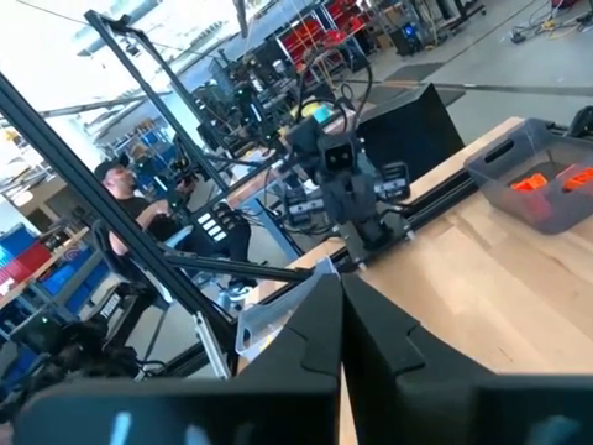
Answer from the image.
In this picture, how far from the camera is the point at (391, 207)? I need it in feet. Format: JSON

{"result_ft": 2.5}

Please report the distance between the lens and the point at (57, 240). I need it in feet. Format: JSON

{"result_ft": 13.5}

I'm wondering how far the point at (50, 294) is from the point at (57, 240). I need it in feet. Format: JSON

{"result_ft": 2.3}

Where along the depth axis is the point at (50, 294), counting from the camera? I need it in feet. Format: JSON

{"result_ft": 12.0}

